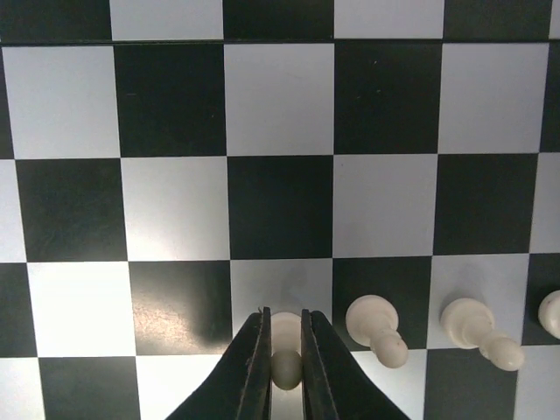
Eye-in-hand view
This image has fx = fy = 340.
Give me the depth of the spot at [341, 107]. Give it in centimeters. Leave out the unit. -> 9.9
Compute the depth of the spot at [283, 312] in camera coordinates. Give it in centimeters. Leave out the unit. -> 10.5
Distance of the spot at [214, 196] from the lens? Give it in centimeters. Leave out the unit. -> 10.2
